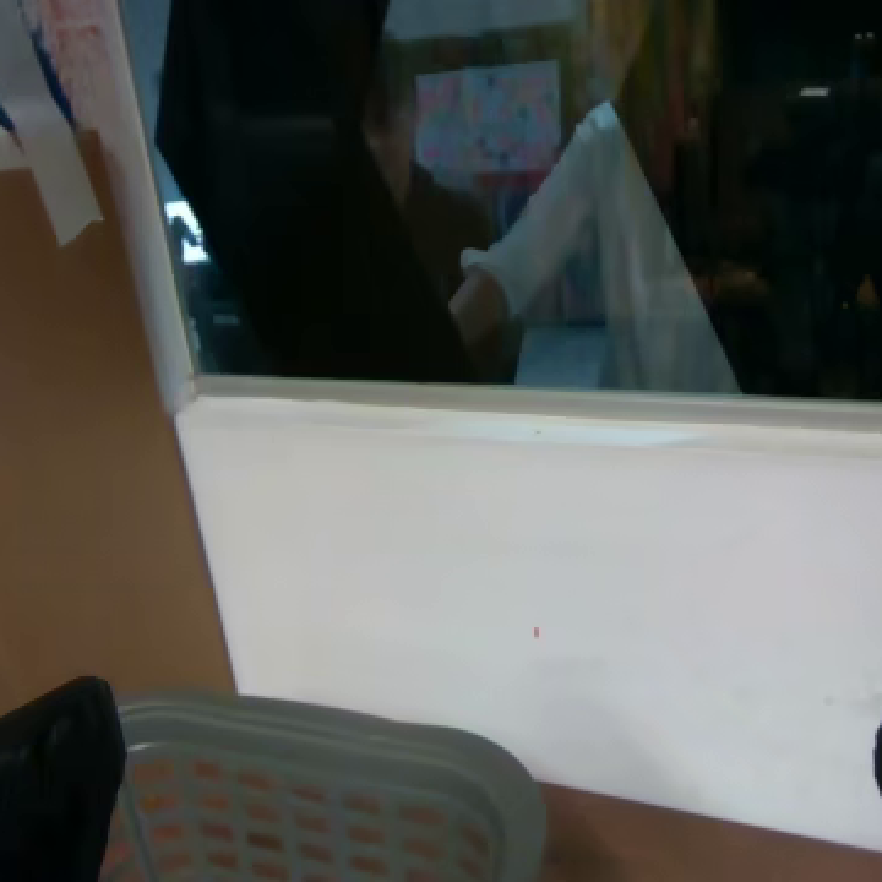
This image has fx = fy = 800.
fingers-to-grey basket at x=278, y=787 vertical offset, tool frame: 0.31 m down
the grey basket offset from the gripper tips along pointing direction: 0.25 m
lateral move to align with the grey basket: 0.12 m to the left
